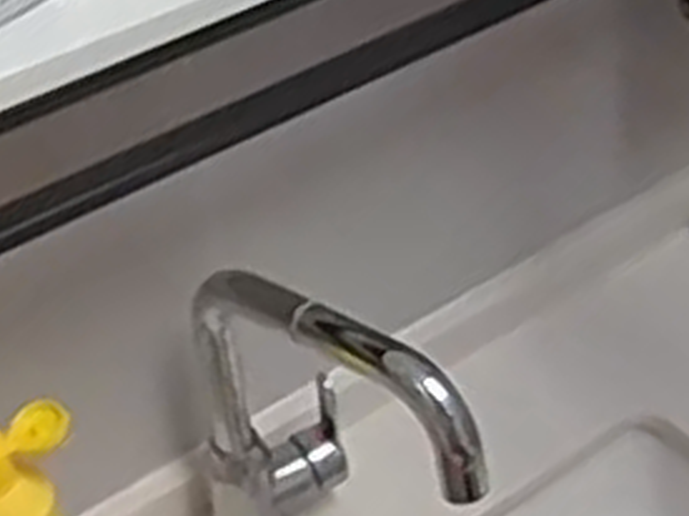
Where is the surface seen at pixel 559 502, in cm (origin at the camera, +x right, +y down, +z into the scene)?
(14.4, 16.3, 96.1)

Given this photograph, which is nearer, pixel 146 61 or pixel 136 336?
pixel 146 61

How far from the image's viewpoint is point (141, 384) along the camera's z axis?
86.5 cm

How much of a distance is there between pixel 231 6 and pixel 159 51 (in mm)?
37

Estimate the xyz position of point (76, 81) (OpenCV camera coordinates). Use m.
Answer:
(-0.110, -0.072, 0.588)

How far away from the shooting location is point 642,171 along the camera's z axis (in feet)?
3.618

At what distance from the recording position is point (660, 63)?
1061mm

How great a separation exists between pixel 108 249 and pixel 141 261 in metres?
0.026

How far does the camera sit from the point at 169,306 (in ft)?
2.838

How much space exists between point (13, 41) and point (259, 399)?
0.366 m

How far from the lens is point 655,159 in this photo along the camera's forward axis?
110.2cm

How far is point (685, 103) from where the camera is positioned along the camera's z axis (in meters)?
1.080

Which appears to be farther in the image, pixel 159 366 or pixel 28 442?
pixel 159 366

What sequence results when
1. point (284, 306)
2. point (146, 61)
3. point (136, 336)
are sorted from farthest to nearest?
point (136, 336)
point (284, 306)
point (146, 61)

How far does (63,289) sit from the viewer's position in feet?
2.702

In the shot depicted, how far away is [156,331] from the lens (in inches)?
33.67

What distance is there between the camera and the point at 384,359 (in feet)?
2.211

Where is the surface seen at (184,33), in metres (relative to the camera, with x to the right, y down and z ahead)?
(-0.068, -0.095, 0.608)

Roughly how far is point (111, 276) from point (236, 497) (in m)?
0.149

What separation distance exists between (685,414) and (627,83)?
28.6 cm

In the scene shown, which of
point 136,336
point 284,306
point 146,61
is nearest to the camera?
point 146,61

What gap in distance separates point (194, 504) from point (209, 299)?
0.658 feet
